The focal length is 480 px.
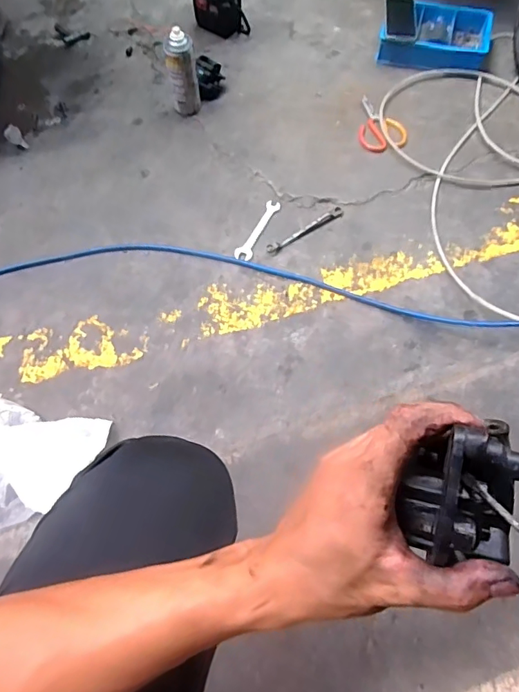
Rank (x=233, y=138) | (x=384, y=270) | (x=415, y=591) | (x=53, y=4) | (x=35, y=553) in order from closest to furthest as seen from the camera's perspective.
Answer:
(x=415, y=591), (x=35, y=553), (x=384, y=270), (x=233, y=138), (x=53, y=4)

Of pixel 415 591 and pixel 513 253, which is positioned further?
pixel 513 253

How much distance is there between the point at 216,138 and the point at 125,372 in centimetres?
57.0

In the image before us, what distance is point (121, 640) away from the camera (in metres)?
0.266

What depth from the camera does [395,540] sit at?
0.259 meters

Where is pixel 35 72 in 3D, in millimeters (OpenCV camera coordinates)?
(-533, -651, 1135)

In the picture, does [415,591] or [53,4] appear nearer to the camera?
[415,591]

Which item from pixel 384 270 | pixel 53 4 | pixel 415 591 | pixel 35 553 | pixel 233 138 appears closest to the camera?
pixel 415 591

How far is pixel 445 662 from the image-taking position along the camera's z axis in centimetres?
58.1

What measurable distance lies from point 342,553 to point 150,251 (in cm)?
81.5

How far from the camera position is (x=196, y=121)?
108.8 cm

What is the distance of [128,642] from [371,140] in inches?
41.17

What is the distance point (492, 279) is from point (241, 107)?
67.0 centimetres

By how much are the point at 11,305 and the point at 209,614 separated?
0.830 m

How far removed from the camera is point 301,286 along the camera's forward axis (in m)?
0.946

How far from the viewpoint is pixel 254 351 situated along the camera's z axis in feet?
2.945

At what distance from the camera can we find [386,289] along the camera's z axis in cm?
93.9

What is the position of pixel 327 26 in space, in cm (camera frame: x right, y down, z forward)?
(17.2, -80.6, 120.3)

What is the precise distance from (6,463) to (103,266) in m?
0.404

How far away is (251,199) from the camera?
102.1 centimetres

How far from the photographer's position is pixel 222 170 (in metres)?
1.048

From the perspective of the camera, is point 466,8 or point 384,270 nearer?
point 384,270

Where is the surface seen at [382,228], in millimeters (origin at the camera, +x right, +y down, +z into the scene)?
(255, -243, 984)
